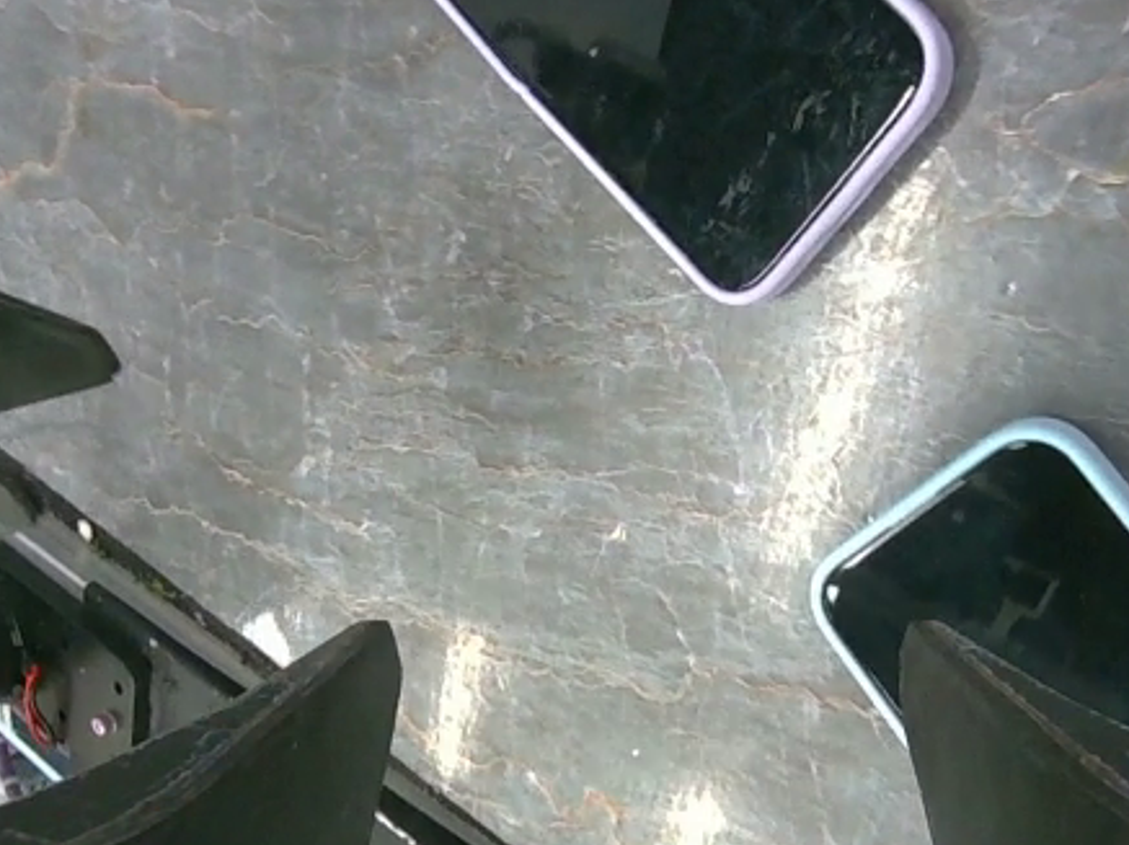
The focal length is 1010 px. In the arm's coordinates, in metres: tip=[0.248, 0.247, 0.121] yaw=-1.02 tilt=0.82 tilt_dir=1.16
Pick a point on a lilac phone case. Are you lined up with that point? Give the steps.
Lilac phone case: at (921, 107)
Where the gripper would land if it went straight down: (873, 515)
Error right in the image ~ 0.008 m
Error up in the image ~ 0.086 m
Image right, in the arm's axes = (cos(yaw), sin(yaw)) = (cos(-1.02), sin(-1.02)) = (0.523, -0.852)
Image up, in the arm's axes = (-sin(yaw), cos(yaw)) = (0.852, 0.523)
Move = error right * image right + error up * image up = 0.008 * (0.523, -0.852) + 0.086 * (0.852, 0.523) = (0.077, 0.038) m
Target = tip + move = (0.248, 0.247) + (0.077, 0.038) = (0.325, 0.285) m
Distance to move = sqrt(0.077**2 + 0.038**2) = 0.086 m
Lined up (within 0.02 m)? 0.086 >= 0.02, so no
